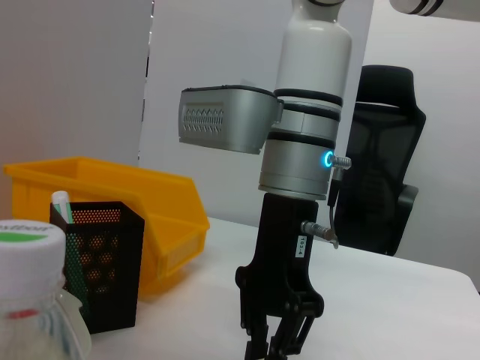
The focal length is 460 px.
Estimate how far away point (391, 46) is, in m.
2.38
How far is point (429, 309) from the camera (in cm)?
59.0
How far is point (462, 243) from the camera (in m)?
2.52
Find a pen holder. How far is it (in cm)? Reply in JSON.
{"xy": [106, 232], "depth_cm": 41.0}
